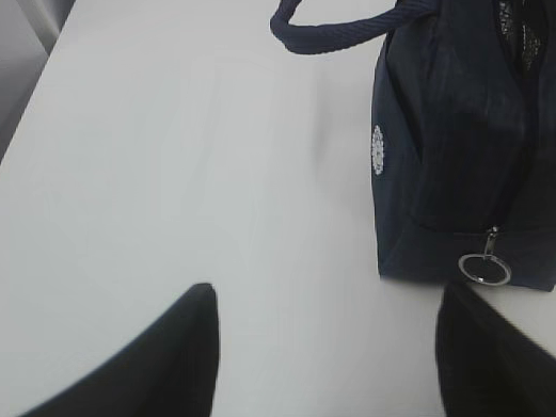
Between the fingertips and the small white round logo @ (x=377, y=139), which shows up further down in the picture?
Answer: The fingertips are further down in the picture.
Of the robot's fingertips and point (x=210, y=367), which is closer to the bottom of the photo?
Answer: Point (x=210, y=367) is nearer the bottom of the photo than the robot's fingertips.
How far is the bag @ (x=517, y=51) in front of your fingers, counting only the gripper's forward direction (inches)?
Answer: Roughly 6.0 inches ahead of the tips.
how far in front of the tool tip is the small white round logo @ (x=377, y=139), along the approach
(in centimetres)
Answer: Looks like 23.4 centimetres.
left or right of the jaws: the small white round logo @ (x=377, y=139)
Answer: My answer: right.
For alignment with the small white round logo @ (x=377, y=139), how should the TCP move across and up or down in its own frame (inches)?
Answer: It's 1.4 inches right and 1.0 inches down.
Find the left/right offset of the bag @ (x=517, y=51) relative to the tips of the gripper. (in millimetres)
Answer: About 90 millimetres right, I think.
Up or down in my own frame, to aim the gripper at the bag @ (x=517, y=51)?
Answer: Move the gripper up.
